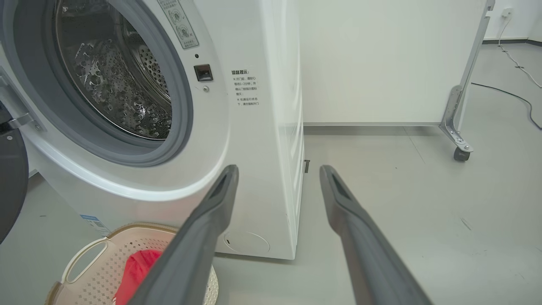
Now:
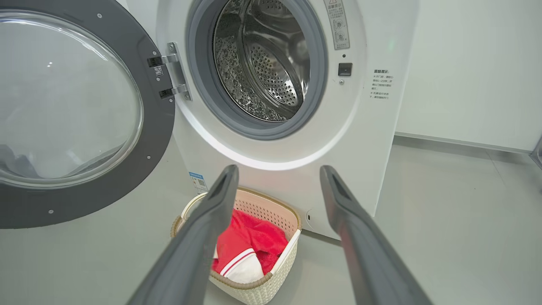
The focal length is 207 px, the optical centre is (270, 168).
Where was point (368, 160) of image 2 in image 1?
[263, 174]
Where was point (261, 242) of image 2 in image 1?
hidden
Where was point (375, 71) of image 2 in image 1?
[233, 72]
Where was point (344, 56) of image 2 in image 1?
[196, 56]
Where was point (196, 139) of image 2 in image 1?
[69, 177]
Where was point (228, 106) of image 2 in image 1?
[100, 130]
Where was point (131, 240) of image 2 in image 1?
out of view
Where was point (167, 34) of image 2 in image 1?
out of view
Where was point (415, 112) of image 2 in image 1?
[333, 101]
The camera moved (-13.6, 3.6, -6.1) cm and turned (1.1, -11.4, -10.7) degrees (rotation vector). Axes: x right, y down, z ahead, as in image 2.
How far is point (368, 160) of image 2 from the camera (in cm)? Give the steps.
In image 1: (263, 174)
Lens distortion: small
Without the rotation = (263, 174) rotated by (-1.1, 11.4, 10.7) degrees = (303, 181)
Parallax in x = 303 - 368 = -65 px
Pixels from centre = 303 - 270 = 33 px
Depth = (focal length * move right - pixels from centre * move ahead) / parallax = (207 * (-13.6) - 33 * (-6.1)) / (-65) = (-2815.2 - (-201.3)) / (-65) = -2613.9 / (-65) = 40.2 cm
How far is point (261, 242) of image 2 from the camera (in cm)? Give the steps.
In image 1: hidden, so can't triangulate
Estimated depth: about 52.3 cm
